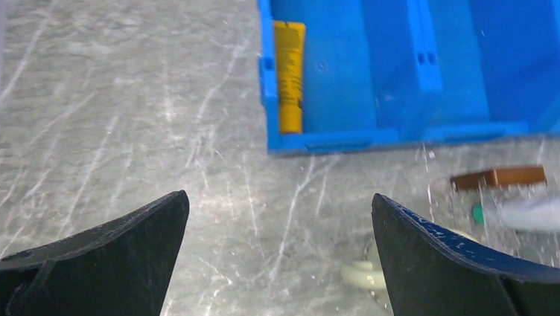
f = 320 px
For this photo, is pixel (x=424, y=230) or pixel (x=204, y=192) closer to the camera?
I'd say pixel (x=424, y=230).
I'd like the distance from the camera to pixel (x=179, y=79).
About 39.6 cm.
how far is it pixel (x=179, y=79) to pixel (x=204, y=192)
Estimated: 14.2 cm.
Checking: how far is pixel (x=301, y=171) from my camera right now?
Depth: 38.3 cm.
